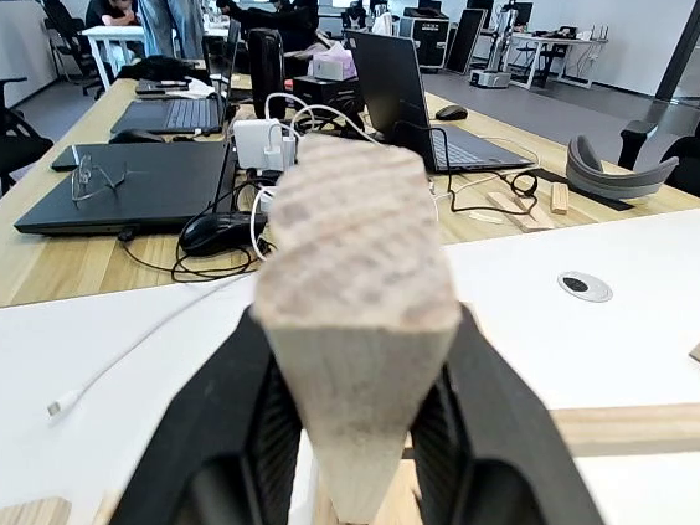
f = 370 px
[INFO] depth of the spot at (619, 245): 50.5 cm
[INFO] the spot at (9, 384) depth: 29.8 cm
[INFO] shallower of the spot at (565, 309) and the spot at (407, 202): the spot at (407, 202)
